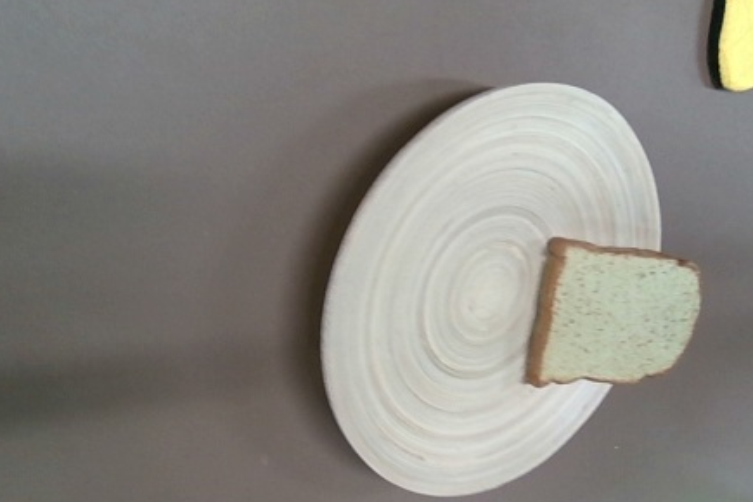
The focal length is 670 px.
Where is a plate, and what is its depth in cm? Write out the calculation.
Location: (521, 167)
Endpoints: (412, 491), (557, 85)
Apparent size = √((557 - 412)² + (491 - 85)²) = 431 px
Physical size ≈ 28.9 cm
Depth = focal length · physical size / apparent size = 670 · 28.9 / 431 = 44.9 cm
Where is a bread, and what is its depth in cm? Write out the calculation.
Location: (618, 307)
Endpoints: (606, 381), (625, 248)
Apparent size = √((625 - 606)² + (381 - 248)²) = 134 px
Physical size ≈ 10.8 cm
Depth = focal length · physical size / apparent size = 670 · 10.8 / 134 = 54.0 cm
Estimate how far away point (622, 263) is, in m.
0.510
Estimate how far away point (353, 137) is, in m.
0.396
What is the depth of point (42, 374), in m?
0.336
